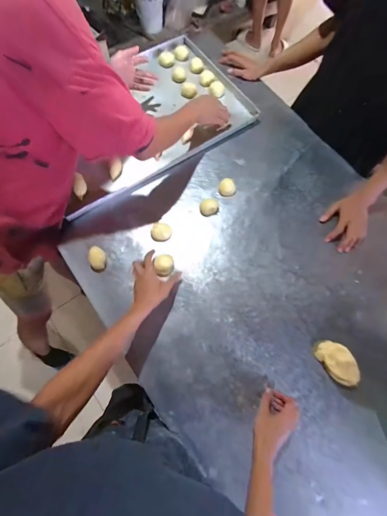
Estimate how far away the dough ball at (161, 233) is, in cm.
70.9
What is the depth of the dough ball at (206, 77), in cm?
89.1
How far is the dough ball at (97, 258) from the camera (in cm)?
68.4
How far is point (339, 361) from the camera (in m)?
0.60
